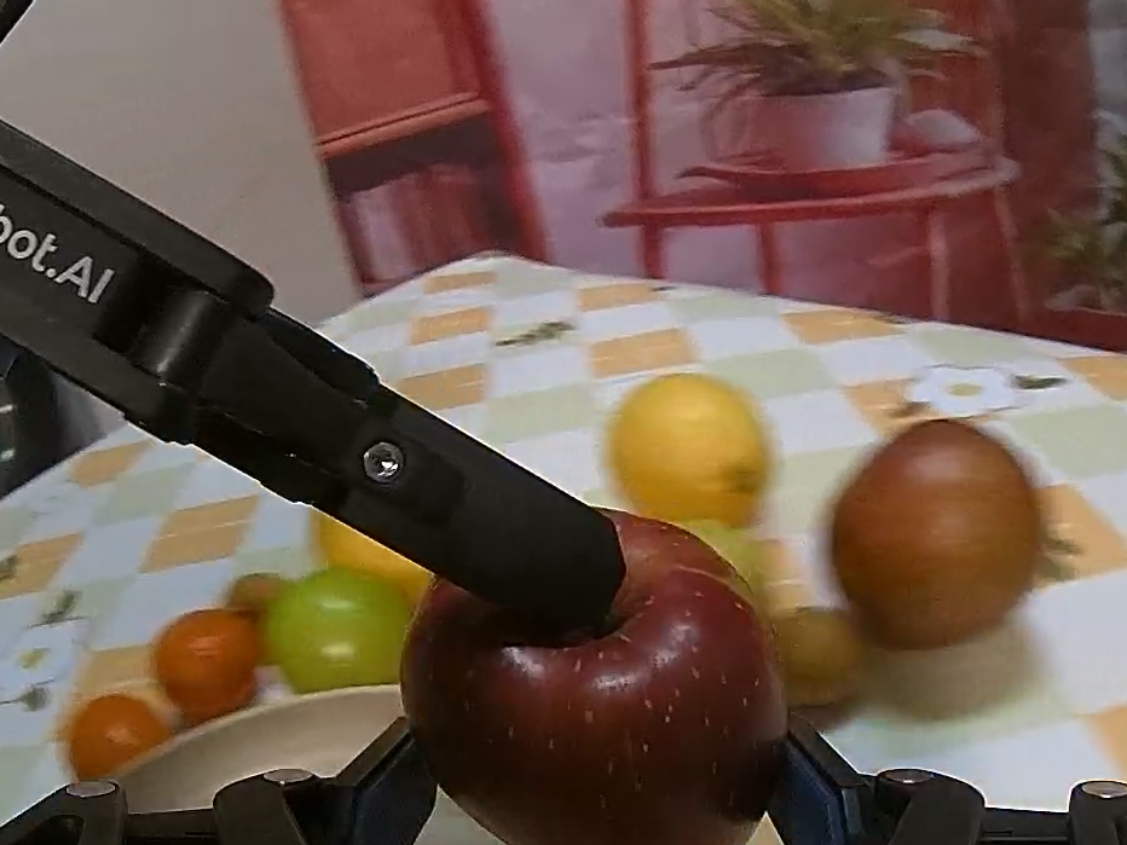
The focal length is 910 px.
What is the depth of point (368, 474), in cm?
10.3
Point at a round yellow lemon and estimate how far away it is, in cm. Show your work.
Pixel: (685, 437)
Opposite edges: (606, 440), (769, 455)
Span in the image = sqrt((769 - 606)^2 + (455 - 440)^2) = 164 px
True span: about 5.6 cm
Depth = focal length * true span / span in the image = 910 * 5.6 / 164 = 31.1 cm
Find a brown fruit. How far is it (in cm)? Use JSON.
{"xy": [940, 524], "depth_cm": 21.2}
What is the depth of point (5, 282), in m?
0.074
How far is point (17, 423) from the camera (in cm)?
115.5
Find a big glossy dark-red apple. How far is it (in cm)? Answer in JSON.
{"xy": [624, 753], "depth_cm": 11.2}
